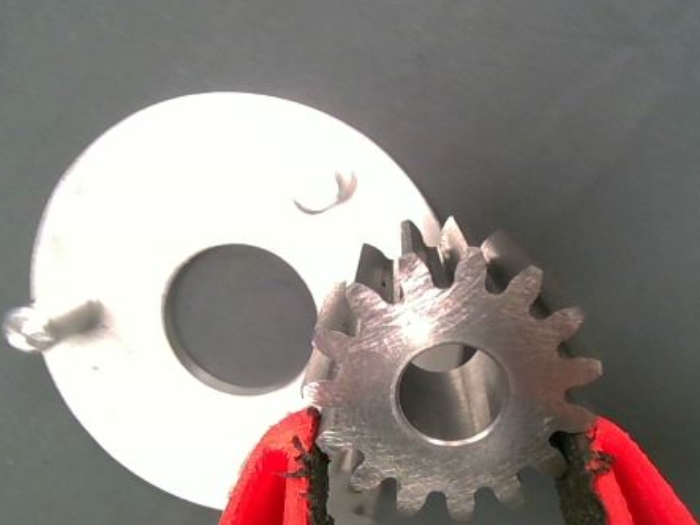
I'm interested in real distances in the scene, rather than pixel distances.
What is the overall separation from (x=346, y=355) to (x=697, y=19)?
14.9cm

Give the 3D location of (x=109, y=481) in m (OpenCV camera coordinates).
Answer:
(-0.086, 0.078, 0.220)

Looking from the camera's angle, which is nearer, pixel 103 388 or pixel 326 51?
pixel 326 51

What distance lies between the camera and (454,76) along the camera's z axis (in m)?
0.175

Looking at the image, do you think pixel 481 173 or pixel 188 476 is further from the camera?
pixel 188 476

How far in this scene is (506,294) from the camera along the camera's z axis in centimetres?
7.9

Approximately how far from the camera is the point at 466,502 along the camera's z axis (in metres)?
0.084

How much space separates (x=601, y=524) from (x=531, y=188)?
0.399 ft

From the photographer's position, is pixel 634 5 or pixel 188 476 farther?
pixel 188 476

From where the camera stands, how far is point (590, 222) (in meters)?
0.178

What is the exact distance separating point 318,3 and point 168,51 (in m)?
0.047

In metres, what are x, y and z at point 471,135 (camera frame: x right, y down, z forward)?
(0.036, -0.037, 0.178)

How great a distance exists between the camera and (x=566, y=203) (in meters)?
0.178

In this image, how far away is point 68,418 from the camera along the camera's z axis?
0.217 m

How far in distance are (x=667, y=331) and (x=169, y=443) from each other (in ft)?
0.540

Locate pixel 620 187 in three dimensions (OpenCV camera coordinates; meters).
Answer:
(0.079, -0.022, 0.175)

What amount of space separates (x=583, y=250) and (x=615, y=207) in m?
0.015

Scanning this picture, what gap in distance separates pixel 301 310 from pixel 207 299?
0.100ft

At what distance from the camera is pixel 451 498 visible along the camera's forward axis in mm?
85

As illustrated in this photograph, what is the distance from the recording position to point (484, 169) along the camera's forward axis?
17.9cm

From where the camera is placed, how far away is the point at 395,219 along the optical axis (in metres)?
0.179
